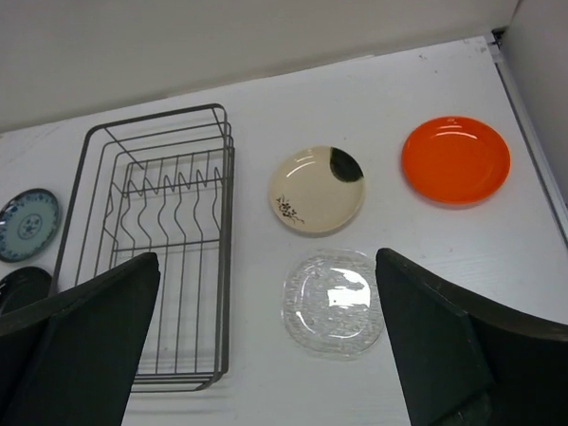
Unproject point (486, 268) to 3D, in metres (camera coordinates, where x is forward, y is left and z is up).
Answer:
(0.503, -0.272, -0.074)

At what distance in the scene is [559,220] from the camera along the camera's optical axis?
0.51m

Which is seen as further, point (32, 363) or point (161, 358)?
point (161, 358)

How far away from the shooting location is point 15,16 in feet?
1.93

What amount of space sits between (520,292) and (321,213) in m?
0.28

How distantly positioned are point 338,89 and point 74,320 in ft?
2.15

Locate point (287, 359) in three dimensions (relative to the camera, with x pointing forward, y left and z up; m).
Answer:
(0.511, -0.005, -0.199)

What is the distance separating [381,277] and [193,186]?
0.56 metres

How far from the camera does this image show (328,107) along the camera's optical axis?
664mm

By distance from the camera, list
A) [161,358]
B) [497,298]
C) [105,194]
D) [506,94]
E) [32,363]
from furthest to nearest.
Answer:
[105,194]
[506,94]
[161,358]
[497,298]
[32,363]

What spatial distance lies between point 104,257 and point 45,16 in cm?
40.4

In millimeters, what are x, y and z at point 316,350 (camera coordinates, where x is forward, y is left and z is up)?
(506, -43, -185)

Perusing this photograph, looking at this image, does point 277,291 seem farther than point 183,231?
No

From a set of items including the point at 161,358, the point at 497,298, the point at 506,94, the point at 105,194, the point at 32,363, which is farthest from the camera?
the point at 105,194

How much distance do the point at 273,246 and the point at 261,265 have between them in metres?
0.04

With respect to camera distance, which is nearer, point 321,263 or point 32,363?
point 32,363

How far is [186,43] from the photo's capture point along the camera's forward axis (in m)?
0.66

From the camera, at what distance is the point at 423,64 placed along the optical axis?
2.158 ft

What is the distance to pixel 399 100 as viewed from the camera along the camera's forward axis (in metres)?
0.64

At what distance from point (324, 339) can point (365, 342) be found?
0.05 m

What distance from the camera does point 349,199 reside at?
58.5 centimetres

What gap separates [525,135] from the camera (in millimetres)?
568

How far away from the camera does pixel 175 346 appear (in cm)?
55.3
